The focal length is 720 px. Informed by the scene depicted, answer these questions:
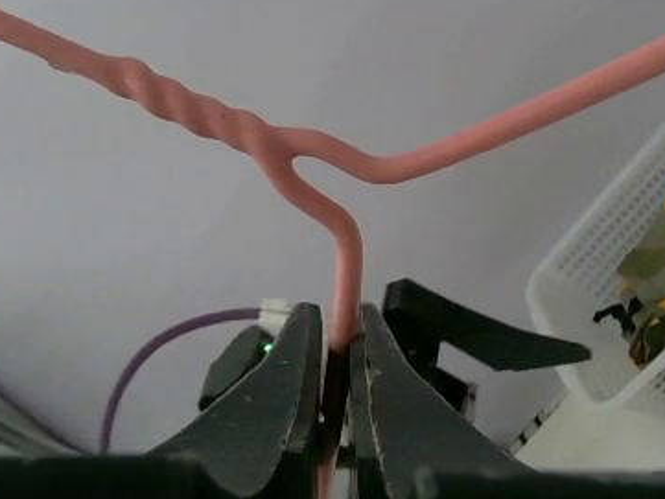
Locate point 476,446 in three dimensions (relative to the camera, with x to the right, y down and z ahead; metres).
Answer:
(0.016, 0.021, 0.079)

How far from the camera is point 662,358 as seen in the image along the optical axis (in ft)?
2.00

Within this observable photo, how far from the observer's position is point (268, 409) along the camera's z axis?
90mm

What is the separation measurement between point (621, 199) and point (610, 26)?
0.19 metres

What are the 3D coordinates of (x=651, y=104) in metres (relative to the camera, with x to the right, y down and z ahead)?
(0.371, -0.169, 0.818)

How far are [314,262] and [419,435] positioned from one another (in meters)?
0.78

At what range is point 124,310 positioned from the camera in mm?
862

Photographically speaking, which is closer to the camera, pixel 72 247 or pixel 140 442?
pixel 72 247

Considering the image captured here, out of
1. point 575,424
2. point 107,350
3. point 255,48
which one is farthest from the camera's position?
point 107,350

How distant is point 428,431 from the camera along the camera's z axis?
83 millimetres

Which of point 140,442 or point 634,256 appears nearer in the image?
point 634,256

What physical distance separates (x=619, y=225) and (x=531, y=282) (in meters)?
0.12

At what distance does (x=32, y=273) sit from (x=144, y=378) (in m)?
0.18

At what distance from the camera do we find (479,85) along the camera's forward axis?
0.80 meters

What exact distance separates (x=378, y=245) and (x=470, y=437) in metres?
0.78

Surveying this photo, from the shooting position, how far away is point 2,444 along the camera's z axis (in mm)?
893

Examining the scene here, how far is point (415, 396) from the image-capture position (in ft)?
0.31

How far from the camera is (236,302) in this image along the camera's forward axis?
0.87 metres

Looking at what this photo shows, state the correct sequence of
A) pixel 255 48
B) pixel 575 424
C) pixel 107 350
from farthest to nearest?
pixel 107 350
pixel 575 424
pixel 255 48

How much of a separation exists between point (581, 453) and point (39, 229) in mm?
648

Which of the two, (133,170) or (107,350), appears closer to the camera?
(133,170)

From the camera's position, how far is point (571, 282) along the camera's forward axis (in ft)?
2.77

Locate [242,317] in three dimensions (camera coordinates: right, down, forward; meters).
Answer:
(-0.108, 0.081, 0.876)
